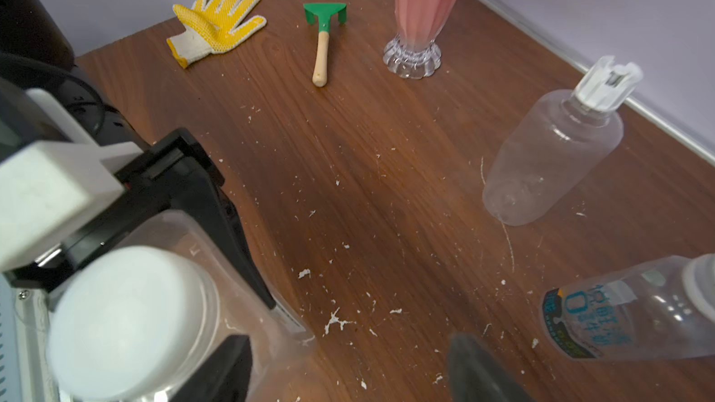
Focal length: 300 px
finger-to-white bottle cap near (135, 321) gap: 5.9 cm
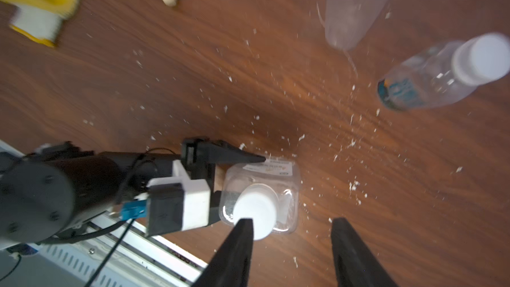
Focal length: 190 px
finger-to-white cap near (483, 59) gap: 21.9 cm
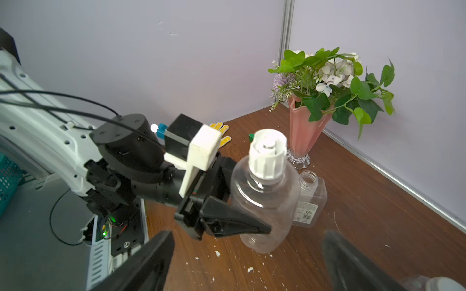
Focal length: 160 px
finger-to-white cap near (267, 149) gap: 6.2 cm
